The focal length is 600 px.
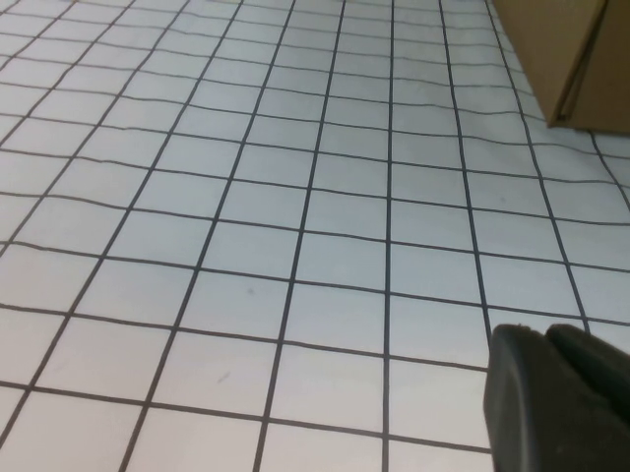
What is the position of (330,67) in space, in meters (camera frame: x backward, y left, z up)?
(-0.474, -0.011, 0.138)

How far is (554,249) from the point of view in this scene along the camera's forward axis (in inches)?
12.81

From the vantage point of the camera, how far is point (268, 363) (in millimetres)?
256

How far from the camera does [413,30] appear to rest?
0.540 metres

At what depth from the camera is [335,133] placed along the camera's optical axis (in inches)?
15.78

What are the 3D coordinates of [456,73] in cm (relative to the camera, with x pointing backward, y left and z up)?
(-48.1, -11.1, 13.5)

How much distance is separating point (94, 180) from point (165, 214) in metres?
0.053

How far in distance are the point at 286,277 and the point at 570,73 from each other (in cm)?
24.8

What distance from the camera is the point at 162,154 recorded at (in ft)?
1.208

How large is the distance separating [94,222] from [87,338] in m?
0.079

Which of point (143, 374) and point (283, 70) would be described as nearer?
point (143, 374)

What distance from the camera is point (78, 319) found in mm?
268

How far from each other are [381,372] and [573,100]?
0.849ft

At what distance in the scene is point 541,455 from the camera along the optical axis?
0.234 ft

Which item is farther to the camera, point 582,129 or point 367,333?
point 582,129

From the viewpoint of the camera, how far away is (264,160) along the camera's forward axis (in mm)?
370

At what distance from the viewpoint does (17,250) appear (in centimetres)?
29.8

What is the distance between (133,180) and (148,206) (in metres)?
0.027

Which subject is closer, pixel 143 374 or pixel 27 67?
pixel 143 374

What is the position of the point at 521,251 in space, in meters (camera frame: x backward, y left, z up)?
(-0.322, -0.109, -0.005)

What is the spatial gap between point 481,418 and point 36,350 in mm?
186
